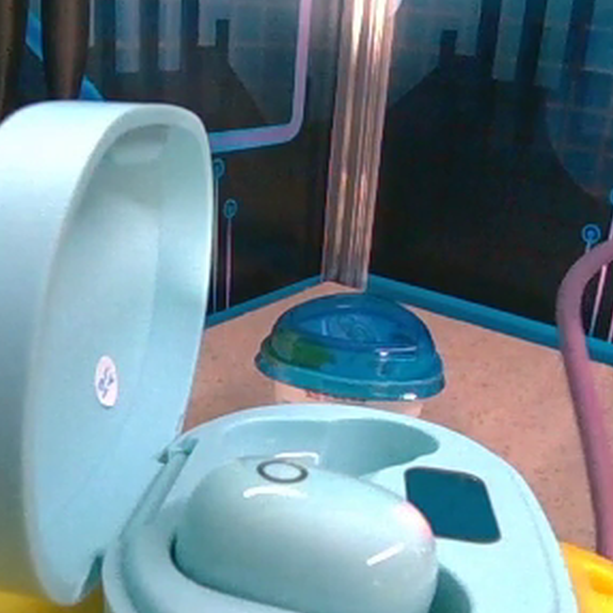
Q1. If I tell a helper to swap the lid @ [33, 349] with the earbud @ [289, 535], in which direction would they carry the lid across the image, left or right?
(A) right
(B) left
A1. A

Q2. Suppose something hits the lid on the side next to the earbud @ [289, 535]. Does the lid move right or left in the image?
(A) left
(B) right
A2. A

